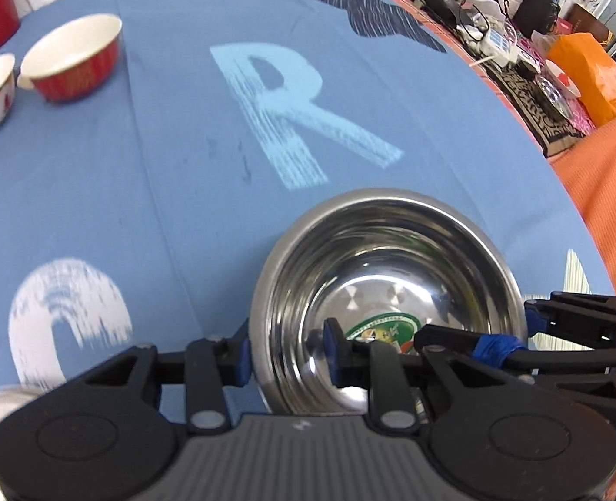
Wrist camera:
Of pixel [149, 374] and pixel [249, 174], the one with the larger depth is pixel [249, 174].
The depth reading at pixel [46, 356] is 15.1 cm.
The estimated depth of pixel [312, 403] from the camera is 14.1 cm.
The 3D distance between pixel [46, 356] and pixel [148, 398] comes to 15.2 cm.
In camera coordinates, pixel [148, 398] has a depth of 7.3 cm.
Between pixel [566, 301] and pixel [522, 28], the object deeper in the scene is pixel [522, 28].
